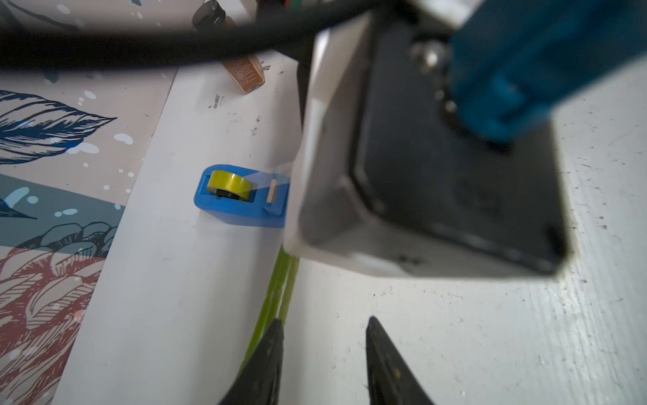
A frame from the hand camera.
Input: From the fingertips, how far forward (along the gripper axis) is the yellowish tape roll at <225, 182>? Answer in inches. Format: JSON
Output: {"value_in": 6.3}
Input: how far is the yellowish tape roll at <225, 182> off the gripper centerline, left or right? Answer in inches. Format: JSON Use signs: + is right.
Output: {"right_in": -4.0}
